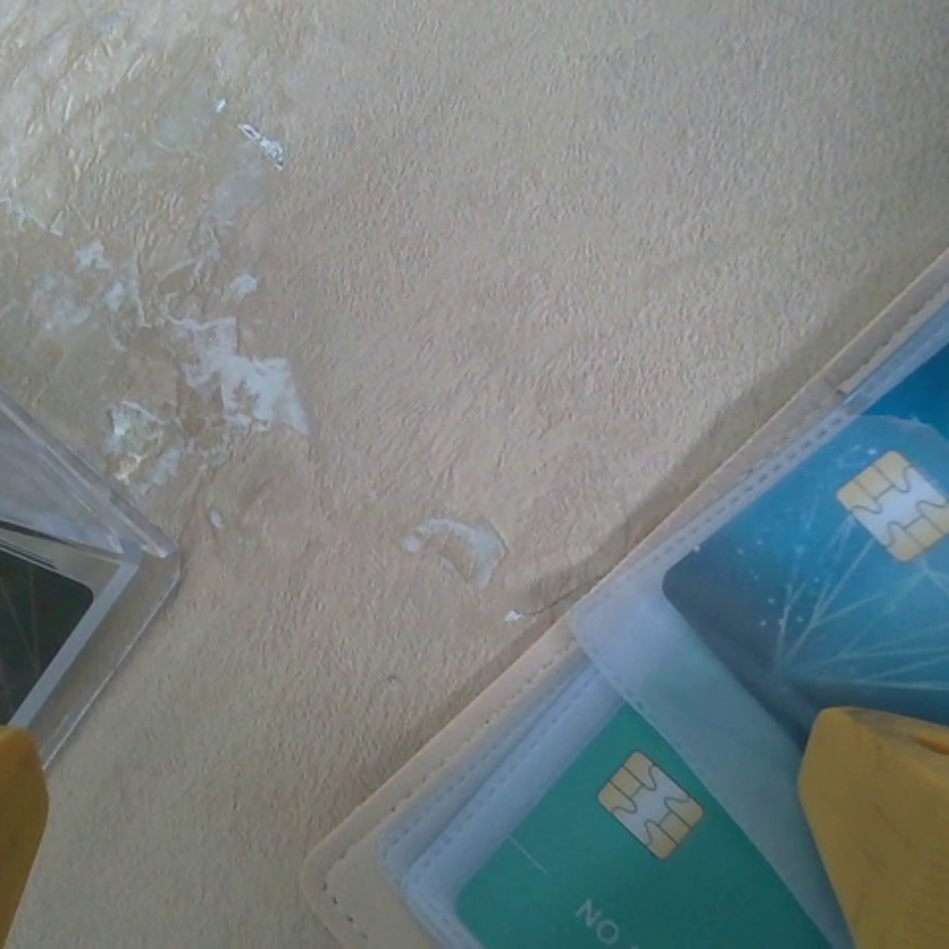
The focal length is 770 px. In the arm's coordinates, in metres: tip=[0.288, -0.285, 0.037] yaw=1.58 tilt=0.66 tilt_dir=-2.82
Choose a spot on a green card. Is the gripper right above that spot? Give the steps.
Green card: at (625, 859)
Where the gripper would land: (448, 724)
Offset right in the picture ≈ 0.025 m
Offset up in the picture ≈ -0.014 m
Picture right, in the arm's axes = (cos(yaw), sin(yaw)) = (cos(1.58), sin(1.58)) = (-0.009, 1.000)
Picture up, in the arm's axes = (-sin(yaw), cos(yaw)) = (-1.000, -0.009)
Move = offset right × picture right + offset up × picture up = 0.025 × (-0.009, 1.000) + (-0.014) × (-1.000, -0.009) = (0.014, 0.025) m
New position = tip + move = (0.288, -0.285) + (0.014, 0.025) = (0.302, -0.260) m
Length of the move = √(0.014² + 0.025²) = 0.029 m
Lined up (within 0.02 m)? 0.029 ≥ 0.02, so no
